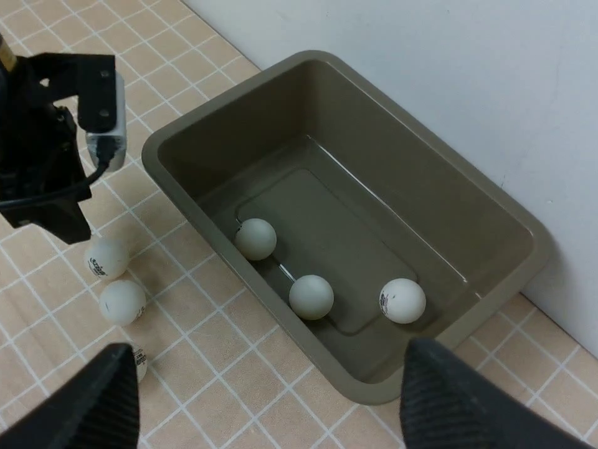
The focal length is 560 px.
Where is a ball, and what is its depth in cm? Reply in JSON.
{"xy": [311, 297], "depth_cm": 49.1}
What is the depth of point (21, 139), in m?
0.39
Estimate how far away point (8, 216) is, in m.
0.39
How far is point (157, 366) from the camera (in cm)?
49.1
